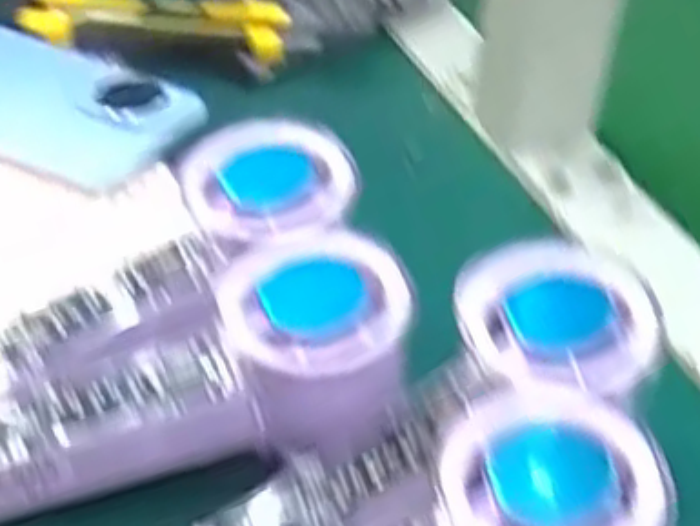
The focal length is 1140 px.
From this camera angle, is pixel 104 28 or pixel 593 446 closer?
pixel 593 446

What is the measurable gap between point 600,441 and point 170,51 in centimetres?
31.5

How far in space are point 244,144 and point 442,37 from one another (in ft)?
0.725

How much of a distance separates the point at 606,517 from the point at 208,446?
4.81 inches

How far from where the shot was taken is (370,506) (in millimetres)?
311

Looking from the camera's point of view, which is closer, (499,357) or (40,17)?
(499,357)

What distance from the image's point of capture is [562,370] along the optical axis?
0.316 metres

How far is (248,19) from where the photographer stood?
530 millimetres

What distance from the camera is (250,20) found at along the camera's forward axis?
0.529 m

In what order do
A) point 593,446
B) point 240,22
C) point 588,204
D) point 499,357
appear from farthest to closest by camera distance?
point 240,22 > point 588,204 > point 499,357 > point 593,446

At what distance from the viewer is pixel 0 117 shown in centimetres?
48.7

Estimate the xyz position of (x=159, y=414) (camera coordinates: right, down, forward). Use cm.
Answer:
(-5.6, 4.4, 33.4)

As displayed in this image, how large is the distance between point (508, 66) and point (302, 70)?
0.318ft

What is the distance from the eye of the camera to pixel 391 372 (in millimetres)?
324

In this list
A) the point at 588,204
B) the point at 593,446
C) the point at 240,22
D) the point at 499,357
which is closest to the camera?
the point at 593,446

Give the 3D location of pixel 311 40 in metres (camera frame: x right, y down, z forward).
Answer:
(-0.018, -0.104, 0.534)

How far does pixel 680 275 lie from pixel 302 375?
0.635ft

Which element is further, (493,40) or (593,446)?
(493,40)

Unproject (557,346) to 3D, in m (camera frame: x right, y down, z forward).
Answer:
(0.059, 0.024, 0.323)

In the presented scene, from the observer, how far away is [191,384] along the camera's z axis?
0.337m

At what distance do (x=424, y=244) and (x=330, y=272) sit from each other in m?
0.127

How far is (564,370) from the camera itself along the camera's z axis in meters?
0.316

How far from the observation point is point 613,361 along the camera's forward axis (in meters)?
0.319
